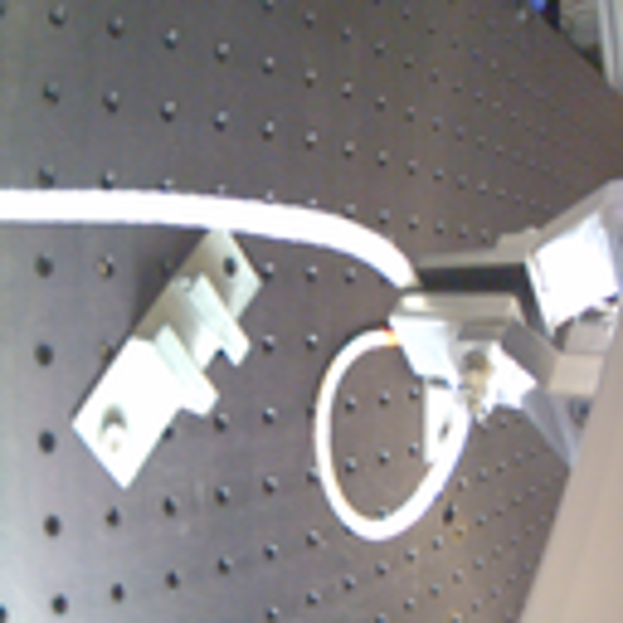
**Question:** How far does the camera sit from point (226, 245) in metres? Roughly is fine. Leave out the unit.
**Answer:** 0.22

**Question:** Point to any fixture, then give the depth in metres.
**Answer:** (172, 352), 0.18 m

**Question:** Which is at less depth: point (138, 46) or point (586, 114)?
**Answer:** point (138, 46)

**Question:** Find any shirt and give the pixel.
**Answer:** not in frame

